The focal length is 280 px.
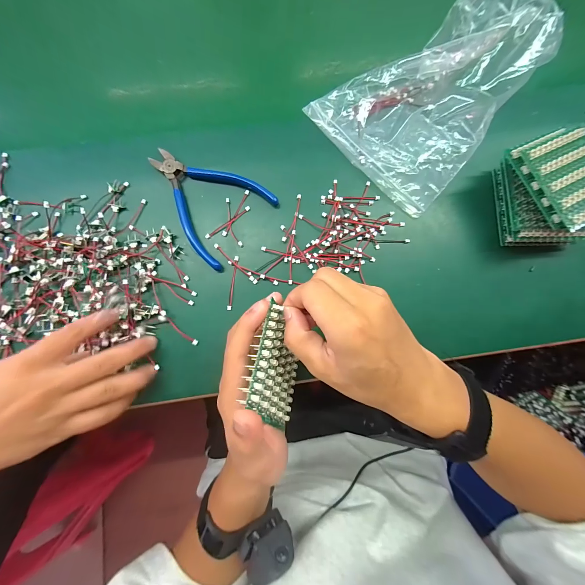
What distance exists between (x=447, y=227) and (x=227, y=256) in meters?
0.25

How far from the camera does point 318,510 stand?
33.9 cm

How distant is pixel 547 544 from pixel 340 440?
22.7 cm

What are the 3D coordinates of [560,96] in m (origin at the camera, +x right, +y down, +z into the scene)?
(0.336, -0.246, 0.325)

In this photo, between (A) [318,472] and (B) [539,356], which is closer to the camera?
(A) [318,472]

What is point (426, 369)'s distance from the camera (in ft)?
0.63

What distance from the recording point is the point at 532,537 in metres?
0.23

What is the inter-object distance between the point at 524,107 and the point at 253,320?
1.424 feet

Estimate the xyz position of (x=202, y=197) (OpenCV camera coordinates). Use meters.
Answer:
(-0.105, -0.112, 0.326)

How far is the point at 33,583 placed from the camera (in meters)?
1.19

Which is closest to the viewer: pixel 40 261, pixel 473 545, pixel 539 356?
pixel 473 545

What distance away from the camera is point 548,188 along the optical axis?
24.5 centimetres

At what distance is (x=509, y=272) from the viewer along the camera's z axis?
11.84 inches

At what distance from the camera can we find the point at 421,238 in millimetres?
303

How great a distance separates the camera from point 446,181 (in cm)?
29.9

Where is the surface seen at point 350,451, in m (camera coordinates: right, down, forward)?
(0.082, 0.222, 0.391)

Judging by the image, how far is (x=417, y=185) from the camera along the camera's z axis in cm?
30.3

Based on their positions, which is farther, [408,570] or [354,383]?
[408,570]

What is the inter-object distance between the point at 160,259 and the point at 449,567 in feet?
1.39

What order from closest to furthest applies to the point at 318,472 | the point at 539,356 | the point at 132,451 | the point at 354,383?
the point at 354,383 < the point at 318,472 < the point at 539,356 < the point at 132,451

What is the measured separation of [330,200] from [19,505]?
28.18 inches

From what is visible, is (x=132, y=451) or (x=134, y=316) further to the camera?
(x=132, y=451)
